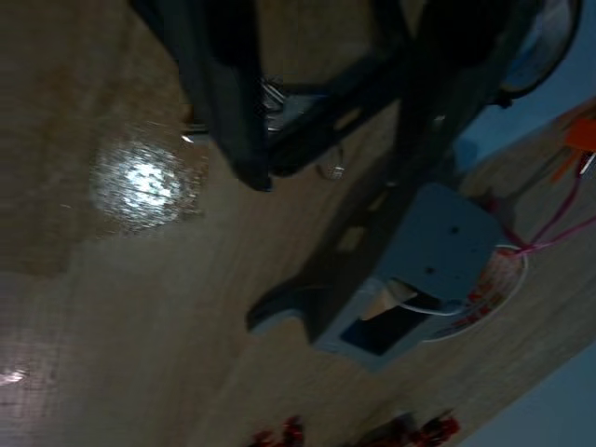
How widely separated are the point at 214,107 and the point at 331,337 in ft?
0.415

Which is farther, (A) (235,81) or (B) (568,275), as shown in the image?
(B) (568,275)

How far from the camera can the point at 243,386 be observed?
243 millimetres

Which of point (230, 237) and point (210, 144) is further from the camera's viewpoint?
point (230, 237)

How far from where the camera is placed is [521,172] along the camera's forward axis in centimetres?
19.2

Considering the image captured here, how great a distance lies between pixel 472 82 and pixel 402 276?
0.099 metres

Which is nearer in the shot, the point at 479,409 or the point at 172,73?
the point at 172,73

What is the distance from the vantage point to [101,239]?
0.142m

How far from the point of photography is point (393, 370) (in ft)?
0.990

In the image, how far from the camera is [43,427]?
0.675 feet

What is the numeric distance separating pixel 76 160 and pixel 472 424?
54.9cm

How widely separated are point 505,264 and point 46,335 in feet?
0.812

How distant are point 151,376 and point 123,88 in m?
0.160

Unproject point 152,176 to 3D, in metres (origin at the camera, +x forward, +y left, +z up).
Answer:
(0.133, 0.053, 0.020)

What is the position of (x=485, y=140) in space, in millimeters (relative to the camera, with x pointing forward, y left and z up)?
(167, -86, 42)

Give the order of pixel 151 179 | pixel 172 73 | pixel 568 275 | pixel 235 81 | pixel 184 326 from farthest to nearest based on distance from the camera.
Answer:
1. pixel 568 275
2. pixel 184 326
3. pixel 151 179
4. pixel 172 73
5. pixel 235 81

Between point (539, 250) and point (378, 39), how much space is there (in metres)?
0.201

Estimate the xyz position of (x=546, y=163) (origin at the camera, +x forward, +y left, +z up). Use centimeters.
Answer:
(19.3, -13.1, 3.6)

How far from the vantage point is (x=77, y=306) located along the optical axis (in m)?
0.159

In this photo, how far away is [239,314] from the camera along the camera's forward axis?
0.642 feet

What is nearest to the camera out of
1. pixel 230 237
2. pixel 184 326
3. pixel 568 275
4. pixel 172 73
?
pixel 172 73

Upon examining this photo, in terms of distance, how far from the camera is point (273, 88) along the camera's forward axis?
0.412 ft

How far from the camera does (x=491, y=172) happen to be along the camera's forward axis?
18.5 centimetres
